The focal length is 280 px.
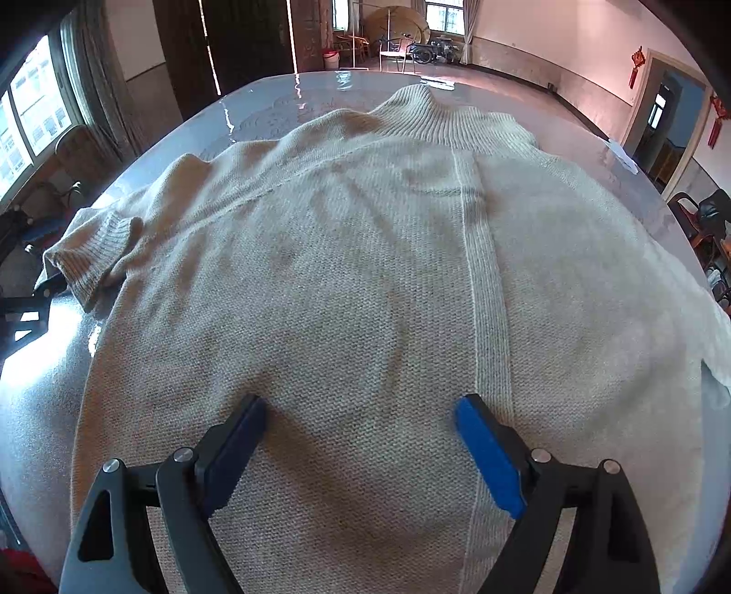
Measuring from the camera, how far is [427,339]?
0.125m

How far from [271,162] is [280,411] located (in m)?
0.204

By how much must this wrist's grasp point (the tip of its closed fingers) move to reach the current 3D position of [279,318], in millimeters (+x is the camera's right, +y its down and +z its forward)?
(-40, -38, 4)

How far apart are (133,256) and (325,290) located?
160 mm

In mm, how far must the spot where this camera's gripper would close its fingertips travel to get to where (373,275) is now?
61

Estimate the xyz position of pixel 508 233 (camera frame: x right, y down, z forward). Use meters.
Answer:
(0.097, -0.057, 0.159)

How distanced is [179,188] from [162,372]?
0.174m

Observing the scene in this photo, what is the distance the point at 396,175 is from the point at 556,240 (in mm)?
128

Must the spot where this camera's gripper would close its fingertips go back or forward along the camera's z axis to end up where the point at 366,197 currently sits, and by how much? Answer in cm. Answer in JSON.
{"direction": "forward", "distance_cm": 4.6}

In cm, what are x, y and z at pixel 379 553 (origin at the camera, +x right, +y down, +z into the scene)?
(0.8, 9.1, 8.2)

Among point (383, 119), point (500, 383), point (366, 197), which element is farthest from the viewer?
point (383, 119)

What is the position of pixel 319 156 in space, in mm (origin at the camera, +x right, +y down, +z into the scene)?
(-34, -138, 207)

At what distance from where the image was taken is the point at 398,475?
3.85 inches

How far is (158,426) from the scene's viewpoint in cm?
10.6

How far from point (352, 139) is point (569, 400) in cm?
26.3

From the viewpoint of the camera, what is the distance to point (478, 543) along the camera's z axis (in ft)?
0.263

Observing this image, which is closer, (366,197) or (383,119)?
(366,197)

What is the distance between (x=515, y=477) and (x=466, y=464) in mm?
39

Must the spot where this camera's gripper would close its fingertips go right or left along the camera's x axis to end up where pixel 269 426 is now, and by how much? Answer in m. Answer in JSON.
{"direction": "left", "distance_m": 0.039}

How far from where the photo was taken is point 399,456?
10.2cm

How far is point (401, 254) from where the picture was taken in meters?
0.149

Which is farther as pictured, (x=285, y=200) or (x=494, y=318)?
(x=285, y=200)

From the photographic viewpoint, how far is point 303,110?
0.279m

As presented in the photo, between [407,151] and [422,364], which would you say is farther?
[407,151]

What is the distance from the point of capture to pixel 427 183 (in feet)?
0.605

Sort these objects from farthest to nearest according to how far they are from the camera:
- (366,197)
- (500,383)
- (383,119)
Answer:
(383,119) → (366,197) → (500,383)

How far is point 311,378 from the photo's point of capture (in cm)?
11.9
